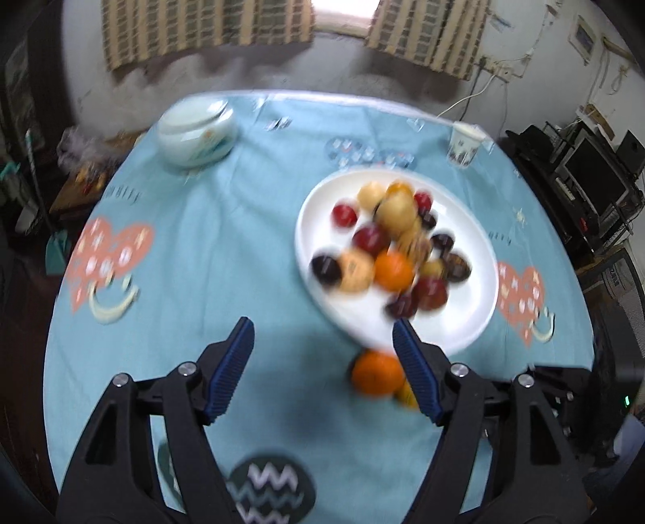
How far is the big tan fruit at (397, 213) to the pale lidded jar at (195, 134)? Roughly is fine. Spell it out. Twenty-eight centimetres
distance camera the big tan fruit at (397, 213)
Roughly is fine. Spell it out. Twenty-four centimetres
How distant is the white plate at (463, 322) from the paper cup at (463, 146)? Roughly is fine. Spell it out. Thirty-five centimetres
Please estimate how far the spot at (311, 409) lies from the spot at (327, 399). Roughly is fine. Spell it out. Two centimetres
The spot at (439, 156) to the spot at (181, 317), how far? Roughly is fine. Spell it out. Fifty-one centimetres
closer to camera: the pale lidded jar at (195, 134) or the paper cup at (463, 146)? The pale lidded jar
Which is further into the scene, the spot at (172, 264) or the spot at (311, 409)? The spot at (172, 264)
Report the depth difference of the spot at (509, 285) with respect to the white plate at (463, 322). Roughly is fine. Spell it out. Five centimetres
